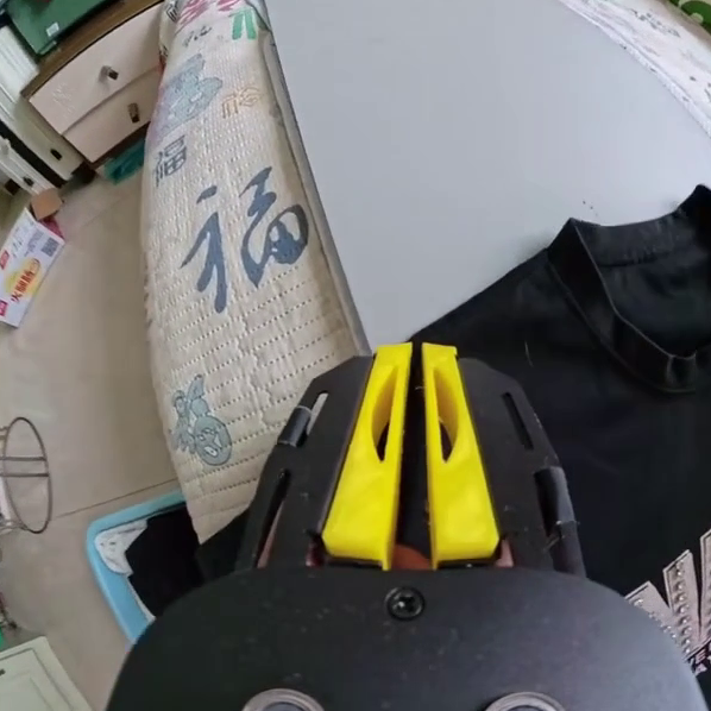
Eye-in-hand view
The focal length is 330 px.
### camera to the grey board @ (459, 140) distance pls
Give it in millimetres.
Maybe 214 mm.

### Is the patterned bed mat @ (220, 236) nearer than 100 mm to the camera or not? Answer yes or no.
No

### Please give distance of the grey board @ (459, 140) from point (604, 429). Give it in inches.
roughly 8.9 in

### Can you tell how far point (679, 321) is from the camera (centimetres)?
Roughly 15.3 cm from the viewpoint.

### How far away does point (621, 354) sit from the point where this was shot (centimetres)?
Roughly 15.6 cm.

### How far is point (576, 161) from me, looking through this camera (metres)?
Approximately 0.196 m.

